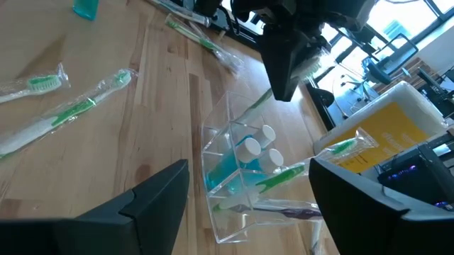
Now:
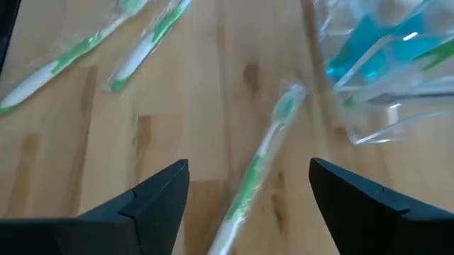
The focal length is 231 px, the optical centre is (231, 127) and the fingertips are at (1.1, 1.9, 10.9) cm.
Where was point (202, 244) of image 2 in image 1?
out of view
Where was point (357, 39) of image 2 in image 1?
[225, 164]
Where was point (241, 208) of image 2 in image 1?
out of view
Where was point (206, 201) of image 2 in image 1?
out of view
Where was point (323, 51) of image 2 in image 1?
[202, 165]
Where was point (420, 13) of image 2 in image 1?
[258, 159]
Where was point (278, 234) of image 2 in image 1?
out of view
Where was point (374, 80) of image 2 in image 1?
[233, 194]
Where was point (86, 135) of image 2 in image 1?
out of view
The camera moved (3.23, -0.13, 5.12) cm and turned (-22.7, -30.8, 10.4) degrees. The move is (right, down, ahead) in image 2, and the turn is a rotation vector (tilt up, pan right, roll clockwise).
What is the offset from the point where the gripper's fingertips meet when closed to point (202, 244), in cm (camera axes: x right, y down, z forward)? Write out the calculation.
Match in image 1: out of view, so can't triangulate
Estimated depth ≈ 18.3 cm
Right of the camera = (x − centre x) × depth ÷ focal length = (202 − 231) × 18.3 ÷ 231 = -2.3 cm
Down from the camera = (y − centre y) × depth ÷ focal length = (244 − 127) × 18.3 ÷ 231 = 9.3 cm
From the fingertips = (right, down, depth) − fingertips = (-2.3, 9.3, 18.3) − (1.1, 1.9, 10.9) = (-3.4, 7.4, 7.4) cm
If I closed now, would that point be between the fingertips? no
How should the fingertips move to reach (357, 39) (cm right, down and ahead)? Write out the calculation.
Match in image 1: (225, 164)
Lens distortion: small, but the point shifts too little to triangulate reliably
Estimated depth ≈ 19.0 cm
Right of the camera = (x − centre x) × depth ÷ focal length = (357 − 231) × 19.0 ÷ 231 = 10.4 cm
Down from the camera = (y − centre y) × depth ÷ focal length = (39 − 127) × 19.0 ÷ 231 = -7.2 cm
From the fingertips = (right, down, depth) − fingertips = (10.4, -7.2, 19.0) − (1.1, 1.9, 10.9) = (9.3, -9.1, 8.1) cm
If I closed now, would that point be between the fingertips? no
